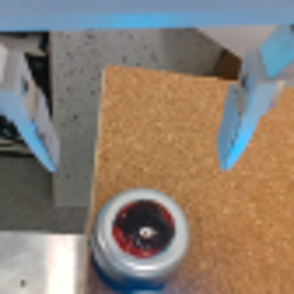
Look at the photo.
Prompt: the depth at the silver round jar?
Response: 0.240 m.

